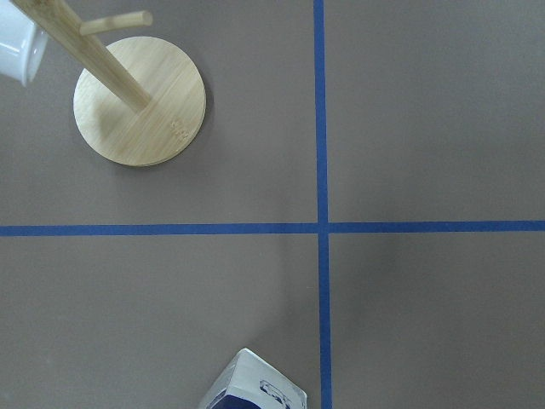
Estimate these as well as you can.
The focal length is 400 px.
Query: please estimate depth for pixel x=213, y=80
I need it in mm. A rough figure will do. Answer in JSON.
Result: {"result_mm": 398}
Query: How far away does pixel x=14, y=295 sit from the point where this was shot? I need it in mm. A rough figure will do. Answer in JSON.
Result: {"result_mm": 388}
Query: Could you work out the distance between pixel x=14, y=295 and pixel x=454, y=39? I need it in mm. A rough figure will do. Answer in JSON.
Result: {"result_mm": 504}
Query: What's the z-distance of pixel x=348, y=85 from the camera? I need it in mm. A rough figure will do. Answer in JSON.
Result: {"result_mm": 394}
